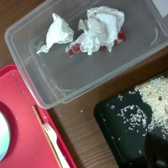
**Question:** gap between jaw tips and the red wrapper seen at (73, 50)?
**Answer:** 285mm

